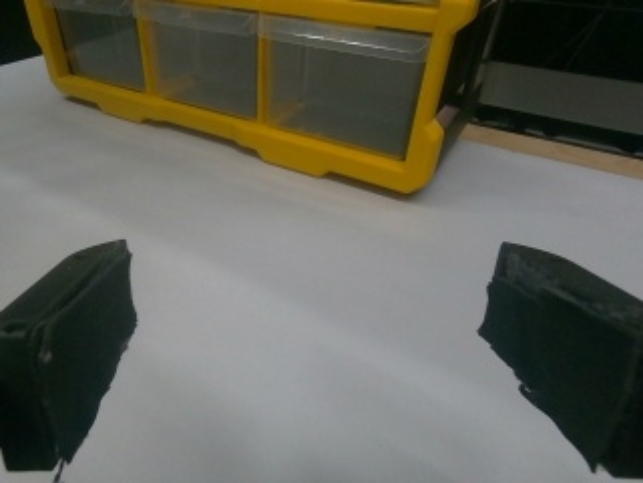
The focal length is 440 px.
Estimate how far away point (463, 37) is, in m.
0.26
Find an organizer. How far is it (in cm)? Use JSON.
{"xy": [314, 79], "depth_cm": 30.2}
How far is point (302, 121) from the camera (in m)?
0.33
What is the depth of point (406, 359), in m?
0.20
